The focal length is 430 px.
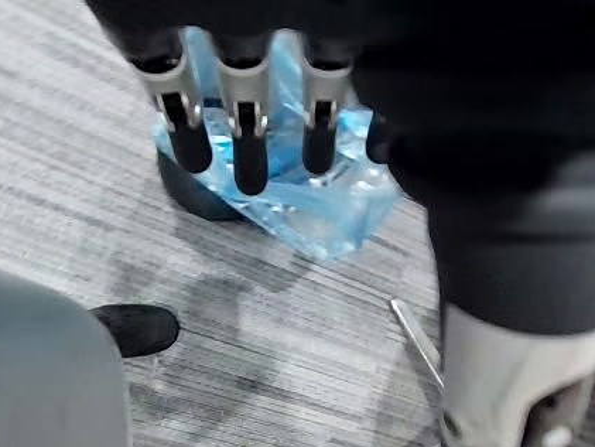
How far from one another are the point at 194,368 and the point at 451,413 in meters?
0.539

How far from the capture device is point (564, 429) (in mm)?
63

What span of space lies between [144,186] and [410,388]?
510mm

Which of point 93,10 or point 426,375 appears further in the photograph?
point 426,375

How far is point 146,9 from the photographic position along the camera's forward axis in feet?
0.237

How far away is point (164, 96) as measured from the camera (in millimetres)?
134

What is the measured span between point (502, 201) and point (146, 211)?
22.33 inches

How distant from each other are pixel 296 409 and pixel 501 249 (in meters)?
0.612

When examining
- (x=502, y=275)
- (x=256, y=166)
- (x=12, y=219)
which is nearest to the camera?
(x=502, y=275)

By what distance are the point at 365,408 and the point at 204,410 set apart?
0.817 ft

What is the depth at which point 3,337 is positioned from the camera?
0.425 ft

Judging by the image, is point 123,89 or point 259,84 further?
point 123,89

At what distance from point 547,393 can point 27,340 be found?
14.6 centimetres

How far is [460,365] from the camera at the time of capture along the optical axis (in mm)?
66

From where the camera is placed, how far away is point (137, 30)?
7.9 cm

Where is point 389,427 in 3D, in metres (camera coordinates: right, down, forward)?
(0.146, 0.322, 0.650)

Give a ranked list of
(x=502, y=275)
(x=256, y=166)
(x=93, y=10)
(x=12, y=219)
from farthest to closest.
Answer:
(x=12, y=219)
(x=256, y=166)
(x=93, y=10)
(x=502, y=275)

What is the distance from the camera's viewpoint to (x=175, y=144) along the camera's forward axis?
158mm

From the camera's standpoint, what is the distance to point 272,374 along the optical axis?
1.959 feet

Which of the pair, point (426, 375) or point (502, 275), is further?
point (426, 375)

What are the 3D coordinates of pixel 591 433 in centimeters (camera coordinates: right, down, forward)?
(54.8, 39.1, 77.1)

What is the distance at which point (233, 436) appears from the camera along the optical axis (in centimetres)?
56.2

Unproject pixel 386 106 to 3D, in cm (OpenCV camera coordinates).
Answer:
(1.1, -1.4, 5.5)
